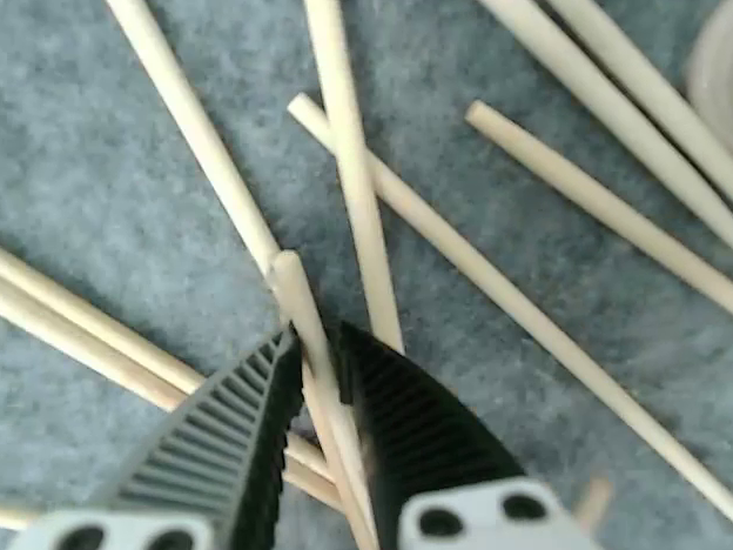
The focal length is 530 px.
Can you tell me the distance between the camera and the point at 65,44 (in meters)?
0.097

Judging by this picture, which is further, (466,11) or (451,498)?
(466,11)

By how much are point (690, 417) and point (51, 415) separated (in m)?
0.157

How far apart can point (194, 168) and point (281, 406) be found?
0.166 feet

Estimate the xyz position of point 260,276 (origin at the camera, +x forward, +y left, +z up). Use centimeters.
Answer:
(11.8, 2.4, 0.0)

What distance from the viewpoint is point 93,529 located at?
71mm

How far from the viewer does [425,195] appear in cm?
11.5

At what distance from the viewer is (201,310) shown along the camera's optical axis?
0.121m

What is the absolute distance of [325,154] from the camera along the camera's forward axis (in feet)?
0.361

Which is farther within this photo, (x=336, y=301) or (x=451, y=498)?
(x=336, y=301)

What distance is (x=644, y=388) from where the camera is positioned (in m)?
0.135

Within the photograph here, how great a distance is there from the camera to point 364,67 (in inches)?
4.11

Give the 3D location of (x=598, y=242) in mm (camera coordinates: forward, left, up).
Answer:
(120, -51, 7)

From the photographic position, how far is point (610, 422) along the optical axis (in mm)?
138

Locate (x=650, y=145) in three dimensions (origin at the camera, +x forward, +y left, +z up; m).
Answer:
(0.110, -0.058, 0.026)

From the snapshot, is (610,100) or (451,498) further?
(610,100)

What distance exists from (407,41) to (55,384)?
0.107 meters

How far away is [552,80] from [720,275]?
59 mm

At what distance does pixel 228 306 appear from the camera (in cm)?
12.1

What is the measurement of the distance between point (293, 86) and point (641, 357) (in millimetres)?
102

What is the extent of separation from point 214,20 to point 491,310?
0.084 meters
